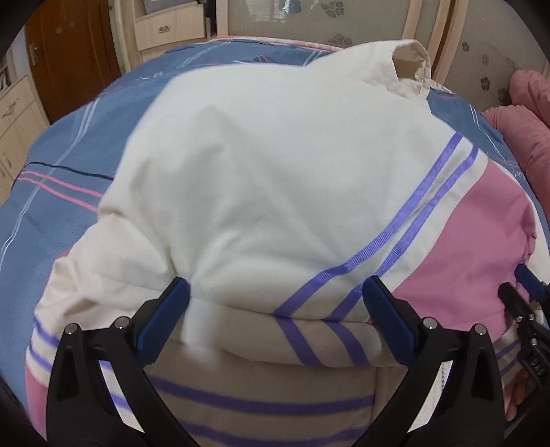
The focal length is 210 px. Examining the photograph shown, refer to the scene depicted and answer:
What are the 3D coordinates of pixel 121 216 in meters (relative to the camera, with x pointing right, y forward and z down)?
(-0.084, 0.094, -0.003)

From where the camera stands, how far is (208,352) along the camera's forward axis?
0.259ft

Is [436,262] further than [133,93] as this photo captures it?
No

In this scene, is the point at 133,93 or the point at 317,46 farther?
the point at 317,46

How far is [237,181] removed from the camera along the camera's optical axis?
92 millimetres

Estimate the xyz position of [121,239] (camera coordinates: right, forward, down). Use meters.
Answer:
(-0.079, 0.089, 0.009)

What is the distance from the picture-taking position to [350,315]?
88 millimetres

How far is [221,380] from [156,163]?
0.107 metres

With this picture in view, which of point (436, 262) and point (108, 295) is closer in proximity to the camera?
point (108, 295)

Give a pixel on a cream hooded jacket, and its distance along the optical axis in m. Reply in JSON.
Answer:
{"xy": [275, 179], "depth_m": 0.091}

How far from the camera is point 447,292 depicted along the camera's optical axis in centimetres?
10.0

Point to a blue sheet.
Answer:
[69,151]

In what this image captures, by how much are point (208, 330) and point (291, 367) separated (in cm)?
4.0

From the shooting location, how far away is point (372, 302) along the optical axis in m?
0.085

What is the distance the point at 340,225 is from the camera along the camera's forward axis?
9.1 centimetres

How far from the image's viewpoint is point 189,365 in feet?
0.246

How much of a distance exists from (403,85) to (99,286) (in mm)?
431

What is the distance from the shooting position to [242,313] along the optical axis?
86 mm

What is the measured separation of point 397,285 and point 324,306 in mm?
44
